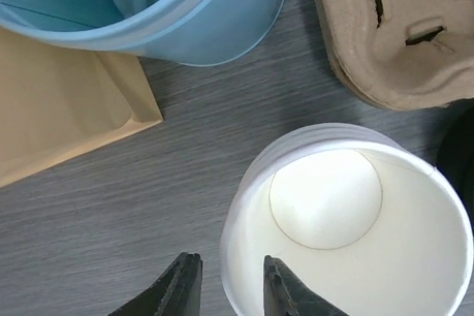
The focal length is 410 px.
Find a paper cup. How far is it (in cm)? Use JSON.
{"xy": [364, 219], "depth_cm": 22.4}
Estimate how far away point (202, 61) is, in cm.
22.8
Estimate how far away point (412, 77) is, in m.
0.192
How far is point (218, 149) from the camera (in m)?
0.272
